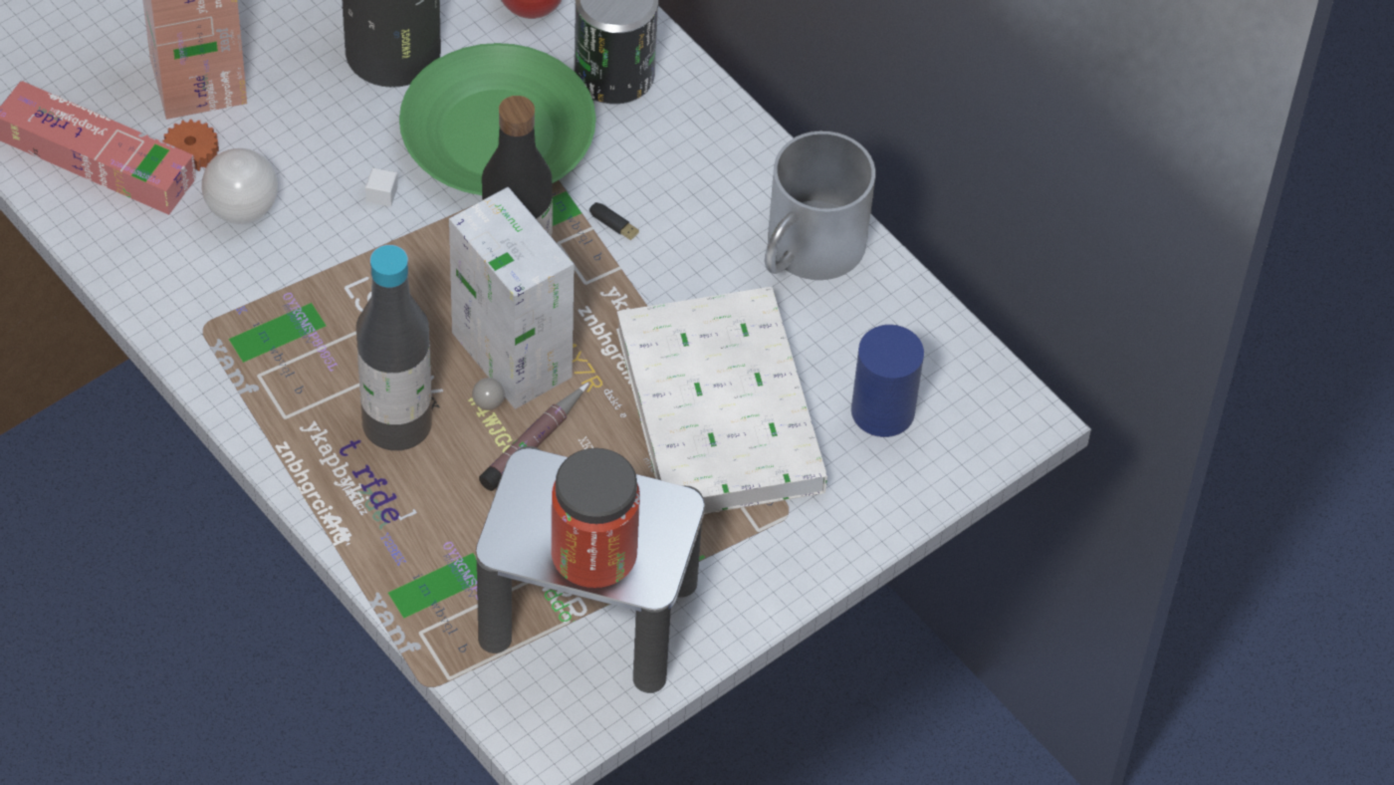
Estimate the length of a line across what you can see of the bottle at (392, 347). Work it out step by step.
Real size ≈ 5.9 cm
Endpoints: (357, 349), (429, 346)
Size in the image = sqrt((429 - 357)^2 + (349 - 346)^2) = 72 px
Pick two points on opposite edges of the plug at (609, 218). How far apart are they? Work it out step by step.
Real size ≈ 4.8 cm
Endpoints: (592, 206), (635, 235)
Size in the image = sqrt((635 - 592)^2 + (235 - 206)^2) = 52 px
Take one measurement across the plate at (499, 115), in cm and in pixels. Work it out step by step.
Real size ≈ 17.5 cm
Endpoints: (400, 132), (592, 100)
Size in the image = sqrt((592 - 400)^2 + (132 - 100)^2) = 195 px
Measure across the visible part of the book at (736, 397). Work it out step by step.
Real size ≈ 14.1 cm
Endpoints: (642, 422), (799, 381)
Size in the image = sqrt((799 - 642)^2 + (422 - 381)^2) = 162 px
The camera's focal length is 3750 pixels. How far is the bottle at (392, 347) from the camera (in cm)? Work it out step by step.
Depth = focal length * real size / size in the image = 3750 * 5.9 / 72 = 307.3 cm
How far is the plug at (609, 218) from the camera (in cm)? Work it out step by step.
Depth = focal length * real size / size in the image = 3750 * 4.8 / 52 = 346.2 cm
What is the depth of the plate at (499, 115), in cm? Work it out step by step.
Depth = focal length * real size / size in the image = 3750 * 17.5 / 195 = 336.5 cm
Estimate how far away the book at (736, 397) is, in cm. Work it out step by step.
Depth = focal length * real size / size in the image = 3750 * 14.1 / 162 = 326.4 cm
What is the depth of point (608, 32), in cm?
332.2
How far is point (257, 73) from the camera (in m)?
3.414
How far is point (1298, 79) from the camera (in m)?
2.978
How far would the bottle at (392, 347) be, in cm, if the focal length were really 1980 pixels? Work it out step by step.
Depth = focal length * real size / size in the image = 1980 * 5.9 / 72 = 162.2 cm
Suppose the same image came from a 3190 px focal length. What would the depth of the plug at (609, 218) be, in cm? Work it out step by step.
Depth = focal length * real size / size in the image = 3190 * 4.8 / 52 = 294.5 cm
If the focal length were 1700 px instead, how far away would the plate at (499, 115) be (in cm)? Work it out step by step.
Depth = focal length * real size / size in the image = 1700 * 17.5 / 195 = 152.6 cm
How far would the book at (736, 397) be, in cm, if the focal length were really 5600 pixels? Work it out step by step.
Depth = focal length * real size / size in the image = 5600 * 14.1 / 162 = 487.4 cm
